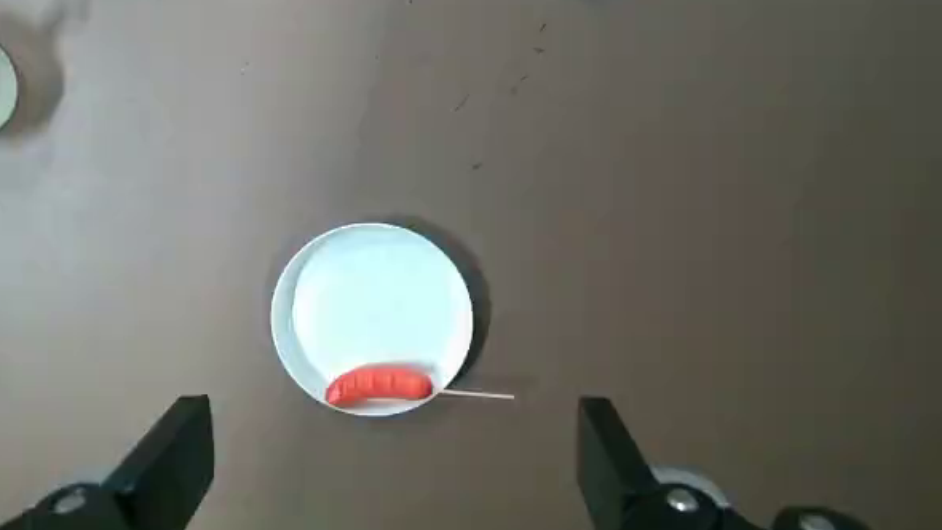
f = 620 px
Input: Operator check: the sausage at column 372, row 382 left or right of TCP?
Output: Left
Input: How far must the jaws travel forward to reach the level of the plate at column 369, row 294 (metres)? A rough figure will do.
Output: 0.41 m
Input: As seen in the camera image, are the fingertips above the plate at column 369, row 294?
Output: No
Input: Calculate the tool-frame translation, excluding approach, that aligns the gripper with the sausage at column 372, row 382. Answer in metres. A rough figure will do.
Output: Left by 0.05 m / down by 0.17 m
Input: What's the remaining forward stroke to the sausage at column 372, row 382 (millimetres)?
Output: 389 mm
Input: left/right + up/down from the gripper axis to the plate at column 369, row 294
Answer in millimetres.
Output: Left by 52 mm / down by 94 mm
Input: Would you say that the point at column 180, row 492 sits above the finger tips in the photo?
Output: No
